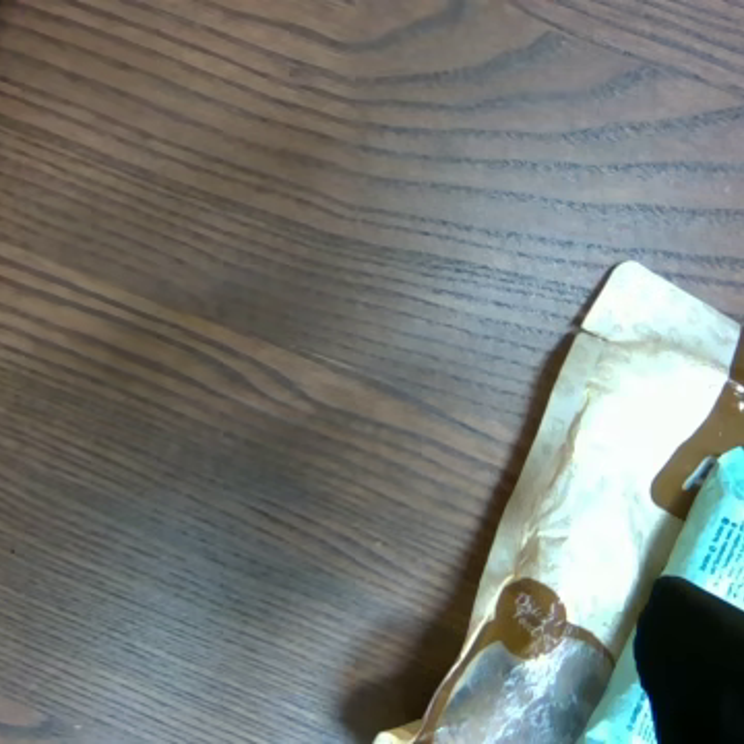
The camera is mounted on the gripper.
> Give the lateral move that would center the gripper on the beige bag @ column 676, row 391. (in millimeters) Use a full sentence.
In the left-right direction, the beige bag @ column 676, row 391 is displaced from the claw by 115 millimeters to the right.
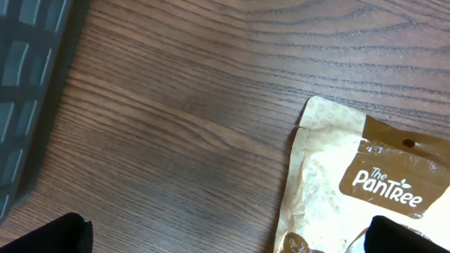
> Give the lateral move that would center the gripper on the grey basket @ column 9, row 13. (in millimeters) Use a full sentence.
In the left-right direction, the grey basket @ column 9, row 13 is displaced from the claw by 109 millimeters to the left.
